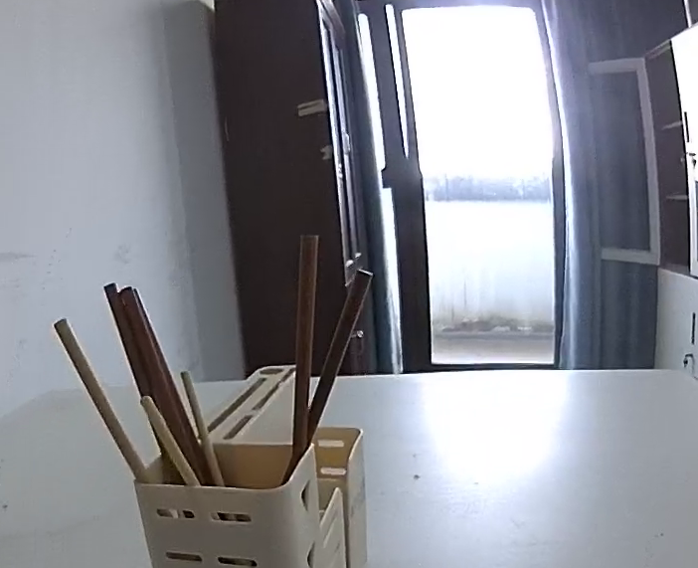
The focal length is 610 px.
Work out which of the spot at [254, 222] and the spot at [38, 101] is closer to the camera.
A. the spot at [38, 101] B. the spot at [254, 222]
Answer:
A
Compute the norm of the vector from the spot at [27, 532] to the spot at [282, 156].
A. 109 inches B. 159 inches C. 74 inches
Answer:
C
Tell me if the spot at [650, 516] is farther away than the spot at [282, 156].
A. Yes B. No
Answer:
B
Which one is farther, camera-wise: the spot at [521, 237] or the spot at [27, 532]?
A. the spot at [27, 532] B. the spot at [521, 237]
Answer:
B
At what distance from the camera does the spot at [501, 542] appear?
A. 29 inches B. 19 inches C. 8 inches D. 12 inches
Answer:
B
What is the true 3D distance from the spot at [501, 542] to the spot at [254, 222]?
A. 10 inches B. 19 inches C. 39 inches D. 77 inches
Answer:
D
